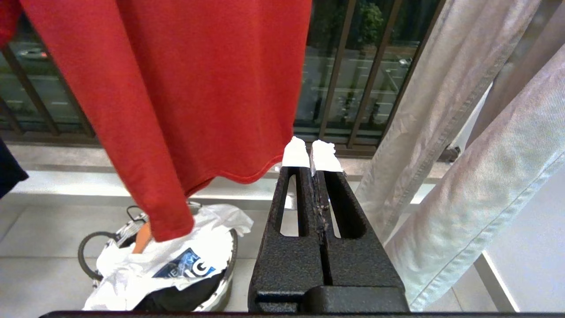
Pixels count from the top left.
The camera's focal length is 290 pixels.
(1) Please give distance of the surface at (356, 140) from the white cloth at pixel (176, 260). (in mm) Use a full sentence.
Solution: The actual distance between the surface at (356, 140) and the white cloth at pixel (176, 260) is close to 770 millimetres.
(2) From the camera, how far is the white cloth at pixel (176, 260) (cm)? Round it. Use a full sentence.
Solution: The white cloth at pixel (176, 260) sits 77 centimetres from the camera.
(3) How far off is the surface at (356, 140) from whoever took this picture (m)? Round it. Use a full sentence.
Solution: The z-distance from the camera to the surface at (356, 140) is 1.14 metres.
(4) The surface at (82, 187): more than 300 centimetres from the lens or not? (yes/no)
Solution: no
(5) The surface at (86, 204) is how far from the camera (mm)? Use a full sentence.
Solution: The surface at (86, 204) appears at a camera distance of 1307 millimetres.
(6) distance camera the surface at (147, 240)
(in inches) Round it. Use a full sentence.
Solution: In this image, the depth of the surface at (147, 240) is roughly 32 inches.
